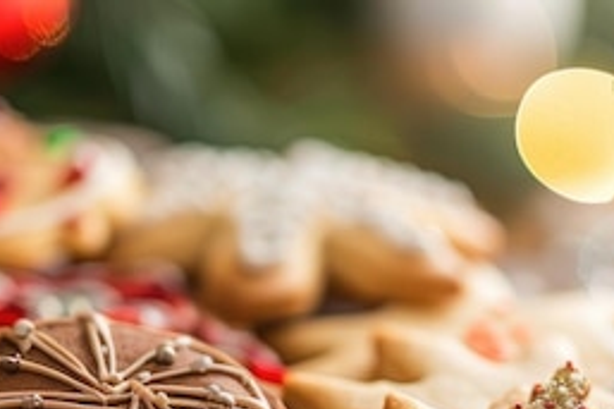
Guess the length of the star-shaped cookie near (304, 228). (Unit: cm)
about 7.6 cm
